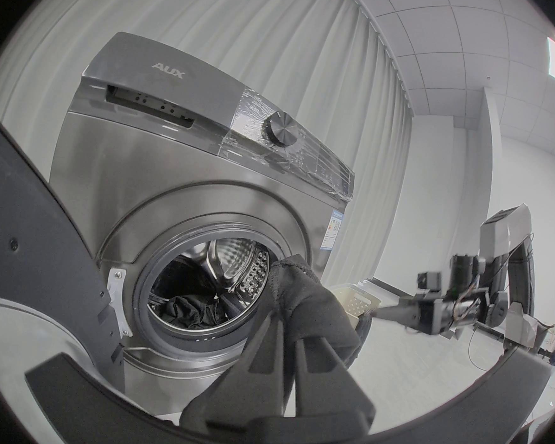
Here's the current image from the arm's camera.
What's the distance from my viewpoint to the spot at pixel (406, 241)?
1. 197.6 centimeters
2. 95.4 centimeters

1.

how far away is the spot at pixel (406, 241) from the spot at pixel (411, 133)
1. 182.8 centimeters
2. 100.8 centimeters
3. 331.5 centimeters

1.

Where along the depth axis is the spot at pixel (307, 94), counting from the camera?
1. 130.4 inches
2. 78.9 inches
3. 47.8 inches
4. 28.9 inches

4.

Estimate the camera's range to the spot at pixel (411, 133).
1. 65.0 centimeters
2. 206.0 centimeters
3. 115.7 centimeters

2.

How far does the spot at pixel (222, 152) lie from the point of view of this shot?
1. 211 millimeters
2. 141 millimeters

1.

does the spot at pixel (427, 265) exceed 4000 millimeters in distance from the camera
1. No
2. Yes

1.

